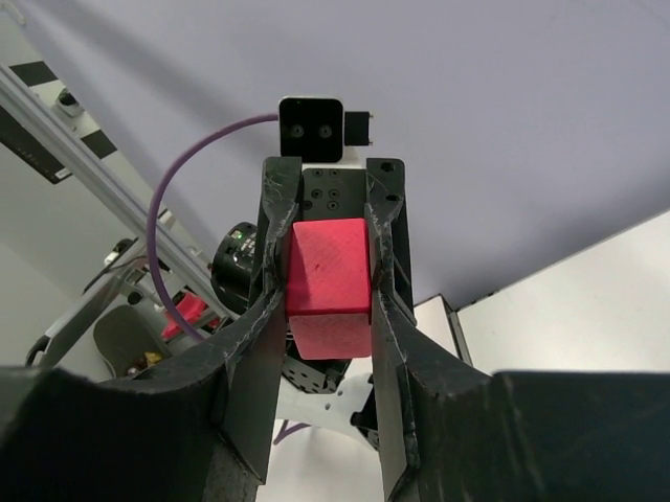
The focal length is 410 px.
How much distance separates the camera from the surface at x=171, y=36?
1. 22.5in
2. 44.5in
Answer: 1.
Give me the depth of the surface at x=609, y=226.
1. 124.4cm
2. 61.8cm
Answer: 2.
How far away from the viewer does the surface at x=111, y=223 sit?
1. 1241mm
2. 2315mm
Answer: 2.
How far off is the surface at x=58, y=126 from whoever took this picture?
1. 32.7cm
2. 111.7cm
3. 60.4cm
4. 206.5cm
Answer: 3.
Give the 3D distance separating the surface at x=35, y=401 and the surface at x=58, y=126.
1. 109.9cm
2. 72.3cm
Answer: 2.
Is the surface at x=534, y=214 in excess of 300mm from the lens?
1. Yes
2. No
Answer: 1.
